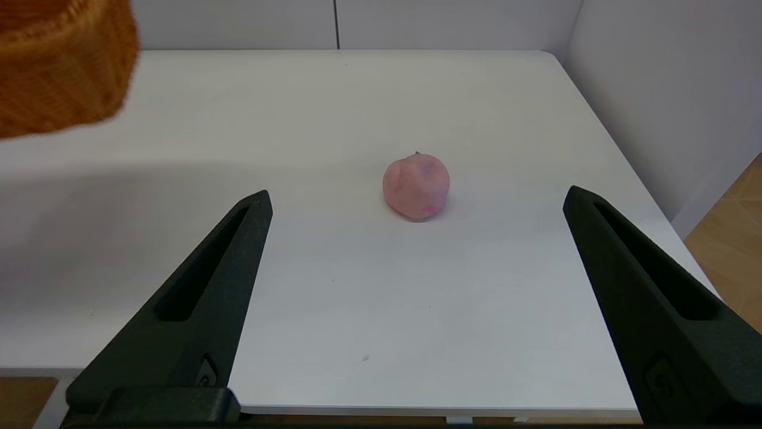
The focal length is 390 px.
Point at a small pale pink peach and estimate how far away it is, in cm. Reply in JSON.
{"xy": [415, 186], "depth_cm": 36.4}
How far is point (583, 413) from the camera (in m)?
0.263
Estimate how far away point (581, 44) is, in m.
0.633
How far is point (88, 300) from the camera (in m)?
0.336
